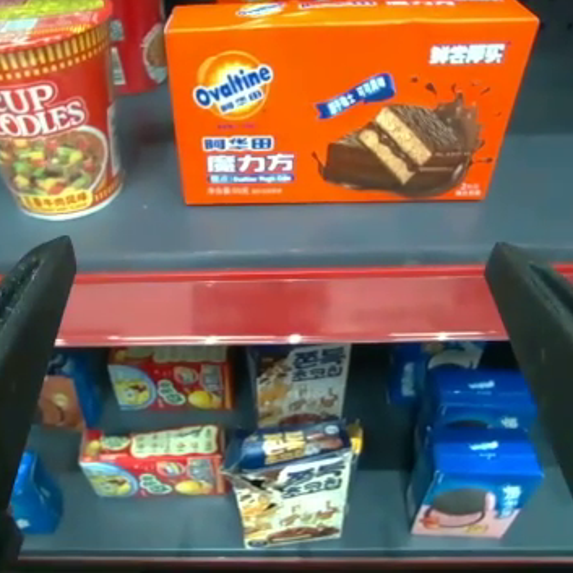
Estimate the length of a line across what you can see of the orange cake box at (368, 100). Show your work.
Actual size ~ 17.1 cm
Opposite edges: (175, 106), (515, 96)
Apparent size = sqrt((515 - 175)**2 + (106 - 96)**2) = 340 px
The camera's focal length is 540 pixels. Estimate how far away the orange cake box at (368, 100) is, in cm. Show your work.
Distance = focal length * actual size / apparent size = 540 * 17.1 / 340 = 27.2 cm
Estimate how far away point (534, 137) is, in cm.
36.7
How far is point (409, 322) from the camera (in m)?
0.285
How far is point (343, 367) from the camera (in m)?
0.586
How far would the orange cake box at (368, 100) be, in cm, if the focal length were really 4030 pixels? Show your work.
Distance = focal length * actual size / apparent size = 4030 * 17.1 / 340 = 202.7 cm
